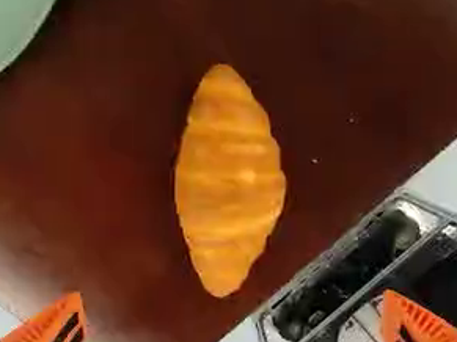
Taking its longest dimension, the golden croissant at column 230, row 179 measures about six inches.
